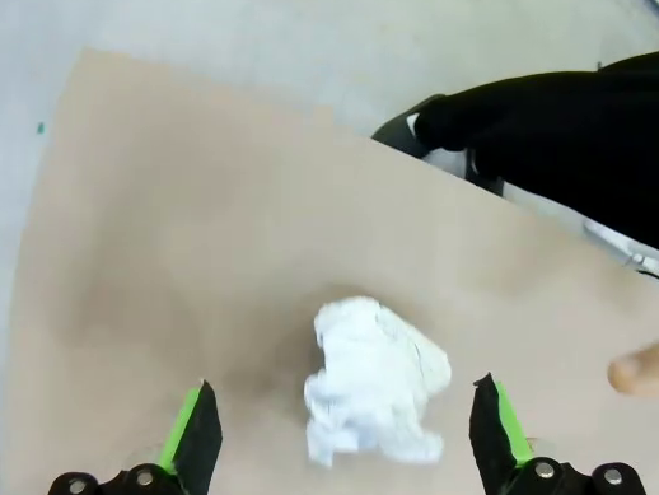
how far away is the surface at (458,60) from the camera in this shot
Measure in centimeters. Answer in JSON.
Answer: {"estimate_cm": 109.1}
Say the depth of the paper wad near (375,398). Measure in centimeters. Answer in JSON.
Answer: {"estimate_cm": 13.7}
Say which is nearer to the lens: the surface at (339,489) or the surface at (157,225). Answer in JSON.
Answer: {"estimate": "surface at (157,225)"}
The paper wad near (375,398) to the table near (187,281), how far in centimeters? Answer in JSON.
Answer: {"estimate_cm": 7.3}
Depth reading at the table near (187,281) in centimeters? Answer in JSON.
Answer: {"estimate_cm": 15.0}
How big is the depth gap between the surface at (621,335) and the surface at (652,373) in centimeters? Answer in JSON.
Answer: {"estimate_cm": 9.5}
